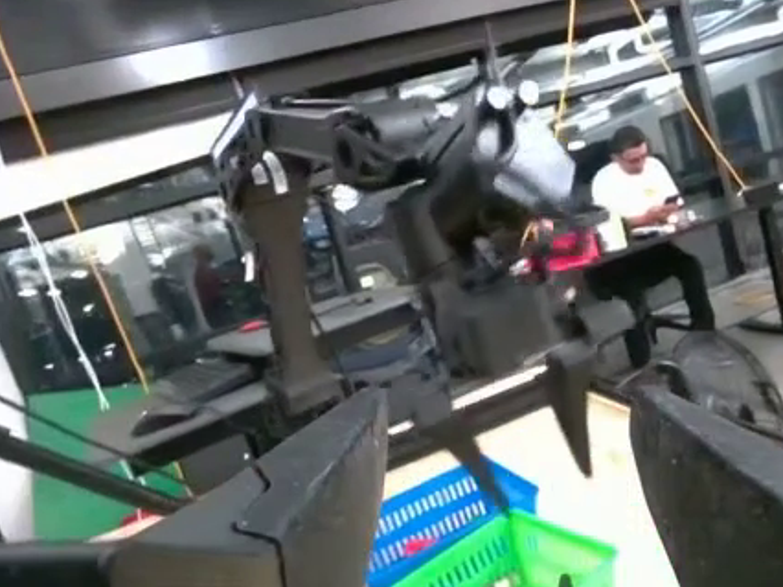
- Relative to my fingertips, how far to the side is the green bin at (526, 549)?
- Right: 3.6 cm
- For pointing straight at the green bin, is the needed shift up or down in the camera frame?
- Down
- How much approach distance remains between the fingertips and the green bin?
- Roughly 24.7 cm
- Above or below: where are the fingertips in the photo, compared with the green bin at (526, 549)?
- Above
